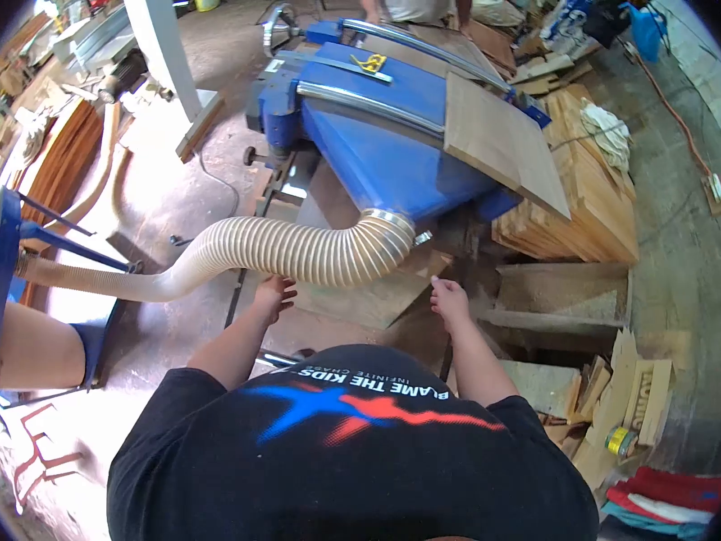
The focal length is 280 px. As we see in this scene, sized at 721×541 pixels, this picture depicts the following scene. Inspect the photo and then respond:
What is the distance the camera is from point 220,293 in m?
1.34

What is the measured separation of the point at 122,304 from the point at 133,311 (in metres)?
0.09

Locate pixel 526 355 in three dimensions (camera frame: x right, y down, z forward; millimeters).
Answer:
(1044, 522, 1463)

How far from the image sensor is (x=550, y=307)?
1.30 meters

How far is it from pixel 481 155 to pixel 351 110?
0.27m

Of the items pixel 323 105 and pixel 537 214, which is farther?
pixel 537 214

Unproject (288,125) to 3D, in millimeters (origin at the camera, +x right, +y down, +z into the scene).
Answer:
(-169, -343, 578)

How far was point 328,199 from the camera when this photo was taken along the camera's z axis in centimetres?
65.2

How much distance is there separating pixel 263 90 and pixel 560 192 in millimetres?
755

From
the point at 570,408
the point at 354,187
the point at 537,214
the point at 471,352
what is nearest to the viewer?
the point at 471,352

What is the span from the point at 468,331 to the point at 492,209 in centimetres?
37.0

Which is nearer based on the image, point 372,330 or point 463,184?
point 463,184

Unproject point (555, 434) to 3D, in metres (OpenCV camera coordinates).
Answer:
(0.800, 0.659, 0.772)

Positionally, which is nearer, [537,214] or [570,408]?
[570,408]

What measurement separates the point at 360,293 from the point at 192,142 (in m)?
1.40

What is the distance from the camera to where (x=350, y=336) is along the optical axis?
145.0 centimetres

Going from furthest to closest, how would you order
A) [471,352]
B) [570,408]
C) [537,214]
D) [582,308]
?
[582,308], [537,214], [570,408], [471,352]

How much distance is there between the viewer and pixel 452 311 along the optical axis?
559mm

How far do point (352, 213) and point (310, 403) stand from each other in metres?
0.50

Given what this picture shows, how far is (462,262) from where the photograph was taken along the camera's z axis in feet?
5.50

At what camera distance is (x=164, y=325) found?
1231 millimetres

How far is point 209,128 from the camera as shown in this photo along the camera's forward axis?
4.890ft

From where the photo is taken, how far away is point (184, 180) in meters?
1.40
